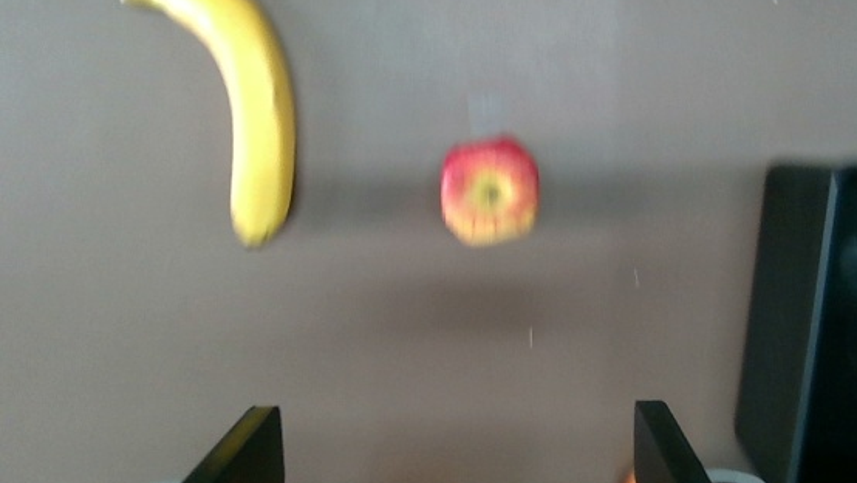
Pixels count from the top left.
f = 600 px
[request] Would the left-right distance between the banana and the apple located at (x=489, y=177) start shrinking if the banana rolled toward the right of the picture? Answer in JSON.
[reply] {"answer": "yes"}
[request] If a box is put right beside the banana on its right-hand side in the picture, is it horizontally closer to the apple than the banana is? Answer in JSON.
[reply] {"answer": "yes"}
